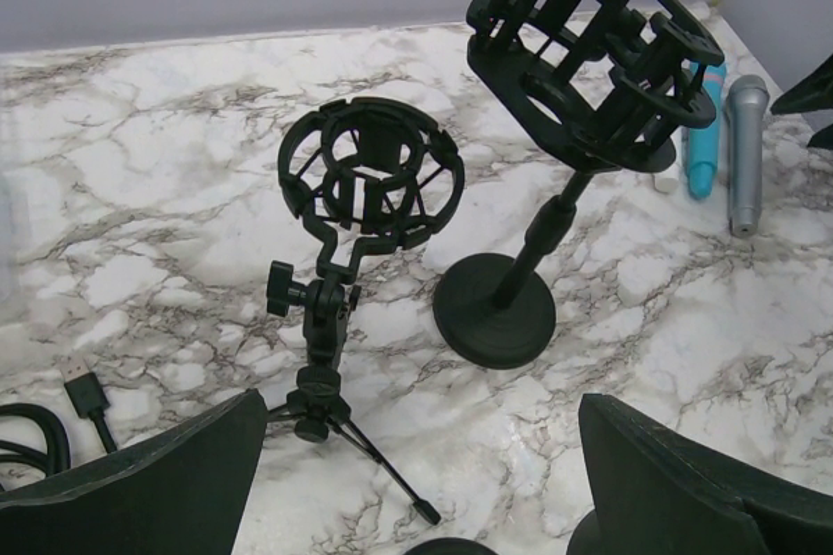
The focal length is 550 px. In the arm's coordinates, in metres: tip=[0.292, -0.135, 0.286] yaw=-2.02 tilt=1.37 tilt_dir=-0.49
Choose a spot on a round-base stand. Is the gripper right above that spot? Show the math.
Round-base stand: at (502, 340)
Going straight down, the gripper lands at: (354, 541)
Gap right in the image ≈ 0.110 m
Gap up in the image ≈ 0.163 m
Image right, in the arm's axes = (cos(yaw), sin(yaw)) = (cos(-2.02), sin(-2.02)) = (-0.434, -0.901)
Image up, in the arm's axes = (-sin(yaw), cos(yaw)) = (0.901, -0.434)
Move = gap right × image right + gap up × image up = 0.110 × (-0.434, -0.901) + 0.163 × (0.901, -0.434) = (0.099, -0.170) m
Target = tip + move = (0.292, -0.135) + (0.099, -0.170) = (0.391, -0.305) m
Distance to move = √(0.099² + (-0.170)²) = 0.197 m
Lined up (within 0.02 m)? 0.197 ≥ 0.02, so no
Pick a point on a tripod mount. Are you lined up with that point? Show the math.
Tripod mount: at (381, 153)
Going straight down, the gripper lands at: (354, 541)
Gap right in the image ≈ -0.013 m (as if seen from straight overhead; perspective puts the point's pixel right of the landing spot)
Gap up in the image ≈ 0.176 m
Image right, in the arm's axes = (cos(yaw), sin(yaw)) = (cos(-2.02), sin(-2.02)) = (-0.434, -0.901)
Image up, in the arm's axes = (-sin(yaw), cos(yaw)) = (0.901, -0.434)
Move = gap right × image right + gap up × image up = -0.013 × (-0.434, -0.901) + 0.176 × (0.901, -0.434) = (0.164, -0.065) m
Target = tip + move = (0.292, -0.135) + (0.164, -0.065) = (0.456, -0.200) m
Distance to move = √(0.164² + (-0.065)²) = 0.176 m
Lined up (within 0.02 m)? 0.176 ≥ 0.02, so no
